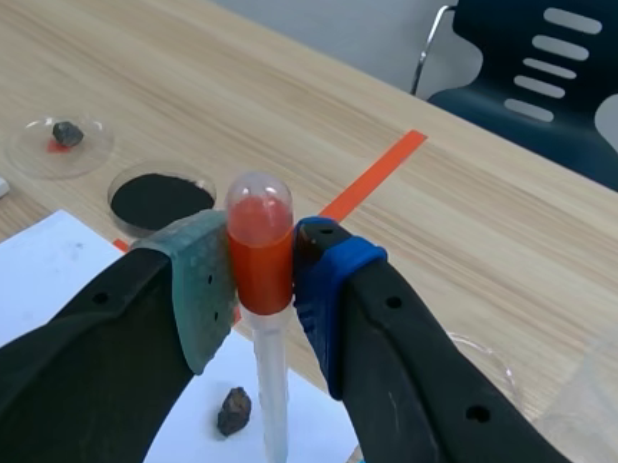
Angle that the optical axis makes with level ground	45°
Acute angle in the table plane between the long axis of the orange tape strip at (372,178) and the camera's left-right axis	55°
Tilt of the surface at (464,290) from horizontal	0°
